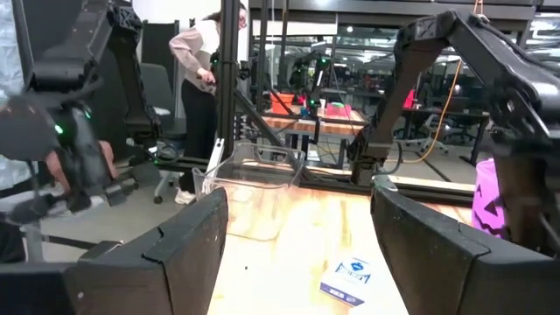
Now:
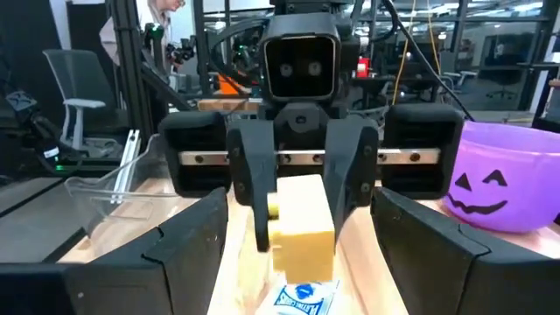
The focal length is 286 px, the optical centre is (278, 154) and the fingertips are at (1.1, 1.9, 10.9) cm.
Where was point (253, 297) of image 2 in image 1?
[319, 266]
